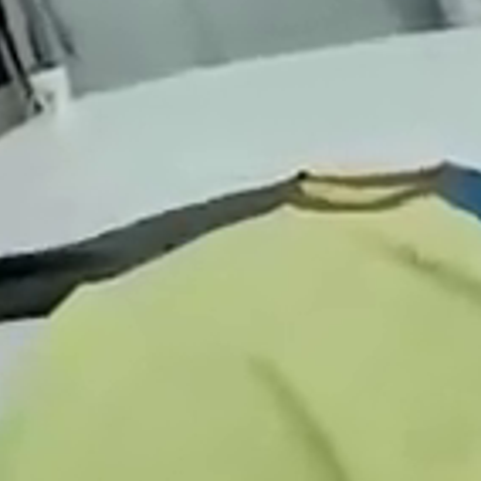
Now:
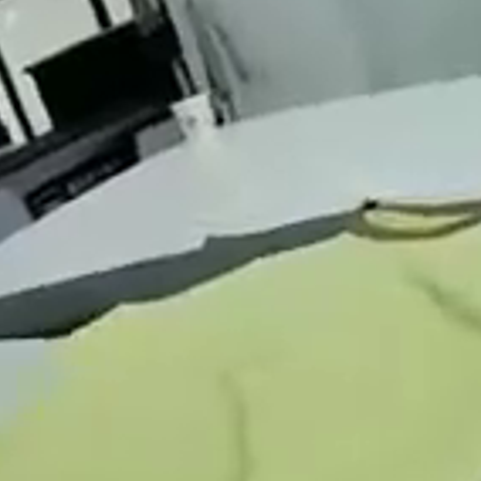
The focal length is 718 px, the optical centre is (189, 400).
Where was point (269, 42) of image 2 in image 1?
[94, 11]
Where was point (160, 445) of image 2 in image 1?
[209, 423]
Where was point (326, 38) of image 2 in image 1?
[153, 5]
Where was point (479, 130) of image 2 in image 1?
[371, 101]
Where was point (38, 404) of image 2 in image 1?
[40, 394]
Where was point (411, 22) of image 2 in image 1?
out of view
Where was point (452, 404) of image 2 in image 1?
out of view
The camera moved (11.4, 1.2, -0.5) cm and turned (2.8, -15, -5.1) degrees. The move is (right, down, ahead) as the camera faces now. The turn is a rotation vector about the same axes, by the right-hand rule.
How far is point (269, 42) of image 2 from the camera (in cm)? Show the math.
In image 1: (94, 11)
Lens distortion: too large to triangulate
Estimated depth ≈ 259.5 cm
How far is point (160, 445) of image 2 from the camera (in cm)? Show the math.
In image 1: (209, 423)
Lens distortion: small
Corrected for the turn = (209, 423) rotated by (-2.8, 15, 5.1) degrees = (399, 471)
Disparity in x = 399 - 160 = 239 px
Pixels from centre = 399 - 189 = 210 px
Depth = (focal length * move right - pixels from centre * move ahead) / disparity = (718 * 11.4 - 210 * (-0.5)) / 239 = (8185.2 - (-105)) / 239 = 8290.2 / 239 = 34.7 cm
